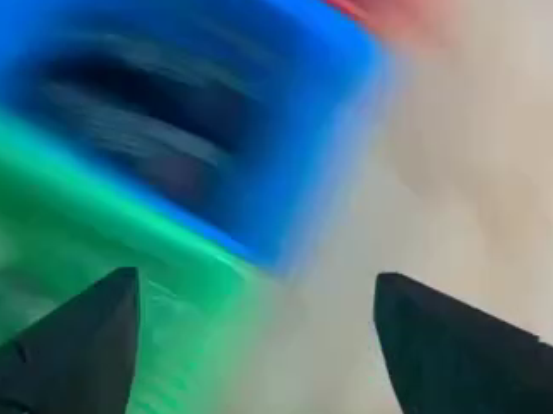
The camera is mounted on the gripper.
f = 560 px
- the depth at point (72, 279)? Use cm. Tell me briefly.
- Point (72, 279) lies at roughly 22.7 centimeters from the camera.
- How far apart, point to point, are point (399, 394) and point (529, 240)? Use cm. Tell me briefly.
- Straight-line distance, point (399, 394) to point (529, 240): 32.5 centimeters.
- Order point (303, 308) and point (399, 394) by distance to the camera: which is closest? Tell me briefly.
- Measured from the camera, the closer of point (303, 308) and point (399, 394) is point (399, 394).
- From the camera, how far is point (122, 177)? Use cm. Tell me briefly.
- From the viewpoint of this photo, point (122, 177) is 24.6 centimeters away.
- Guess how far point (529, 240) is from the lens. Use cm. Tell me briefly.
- From the viewpoint of this photo, point (529, 240) is 39.1 centimeters away.
